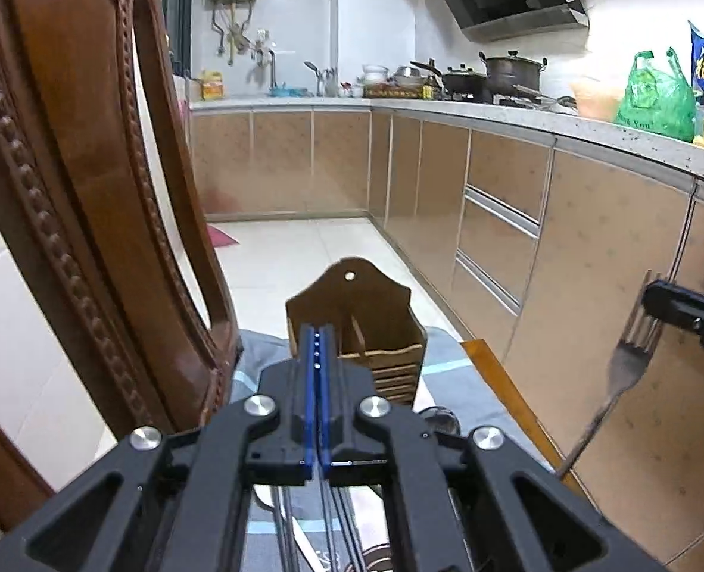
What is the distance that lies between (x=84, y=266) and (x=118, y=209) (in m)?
0.069

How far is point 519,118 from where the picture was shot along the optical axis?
2.683 ft

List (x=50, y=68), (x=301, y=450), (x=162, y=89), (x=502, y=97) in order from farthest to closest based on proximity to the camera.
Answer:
(x=502, y=97) > (x=162, y=89) > (x=50, y=68) > (x=301, y=450)

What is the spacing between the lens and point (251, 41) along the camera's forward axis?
2154 millimetres

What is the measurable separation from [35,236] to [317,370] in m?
0.158

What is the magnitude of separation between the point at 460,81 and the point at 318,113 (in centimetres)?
94.5

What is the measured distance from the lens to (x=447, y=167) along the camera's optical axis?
4.236 ft

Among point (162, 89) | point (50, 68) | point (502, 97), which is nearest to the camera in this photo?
point (50, 68)

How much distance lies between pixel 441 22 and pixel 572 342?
7.163 feet

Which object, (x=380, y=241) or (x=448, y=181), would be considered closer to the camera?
(x=448, y=181)

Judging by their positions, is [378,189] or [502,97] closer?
[502,97]

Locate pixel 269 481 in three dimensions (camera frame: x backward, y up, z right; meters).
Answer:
(-0.074, -0.046, -0.018)

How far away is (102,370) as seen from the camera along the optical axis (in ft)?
0.593

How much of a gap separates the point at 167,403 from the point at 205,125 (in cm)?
216.7

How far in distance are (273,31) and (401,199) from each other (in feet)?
5.399

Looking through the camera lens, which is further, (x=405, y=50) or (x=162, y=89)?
(x=405, y=50)

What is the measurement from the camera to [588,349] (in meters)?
0.694

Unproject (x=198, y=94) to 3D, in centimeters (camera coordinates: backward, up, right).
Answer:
(-215.1, 133.2, -107.2)

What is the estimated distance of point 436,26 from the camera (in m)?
1.933

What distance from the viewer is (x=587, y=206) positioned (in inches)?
26.23

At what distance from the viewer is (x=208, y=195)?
7.228 feet

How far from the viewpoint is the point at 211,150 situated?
2.057 meters

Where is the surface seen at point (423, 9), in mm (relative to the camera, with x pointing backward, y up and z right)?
(-1916, 1832, 539)
